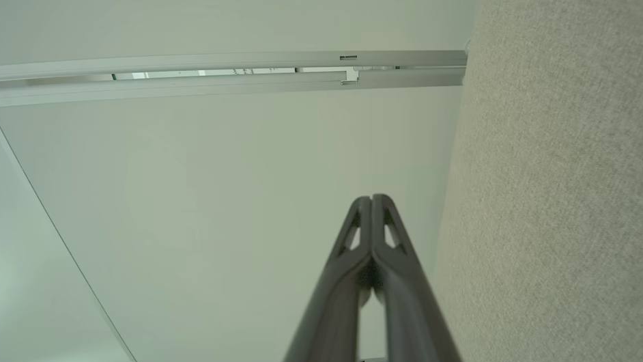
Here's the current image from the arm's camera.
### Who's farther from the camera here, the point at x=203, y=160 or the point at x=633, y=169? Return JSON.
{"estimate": "point at x=203, y=160"}

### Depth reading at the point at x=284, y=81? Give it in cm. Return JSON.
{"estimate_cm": 65.0}

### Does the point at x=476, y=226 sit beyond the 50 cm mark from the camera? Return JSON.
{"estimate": false}

